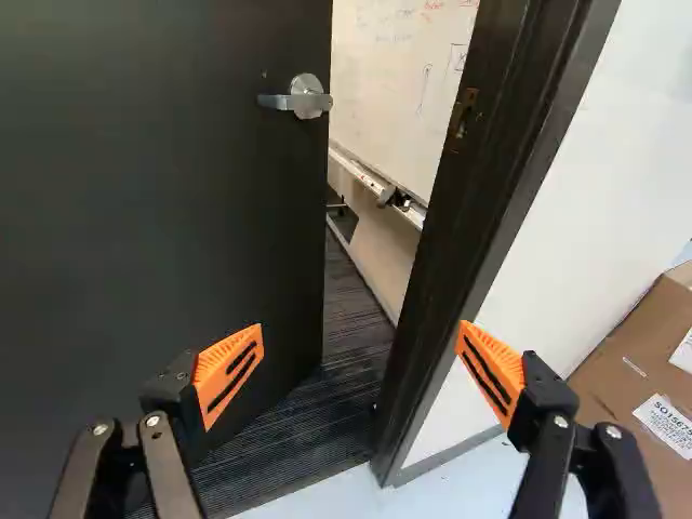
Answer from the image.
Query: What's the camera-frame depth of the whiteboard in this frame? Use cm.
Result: 87.6 centimetres.
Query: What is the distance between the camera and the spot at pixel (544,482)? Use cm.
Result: 8.1 centimetres.
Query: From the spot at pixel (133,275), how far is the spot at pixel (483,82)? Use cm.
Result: 57.8 centimetres.
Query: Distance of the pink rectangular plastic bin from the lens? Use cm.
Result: No pink rectangular plastic bin in view.
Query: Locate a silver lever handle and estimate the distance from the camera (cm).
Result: (296,101), 46.1 centimetres
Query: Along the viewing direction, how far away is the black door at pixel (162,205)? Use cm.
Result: 42.2 centimetres.
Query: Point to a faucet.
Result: Faucet not found.
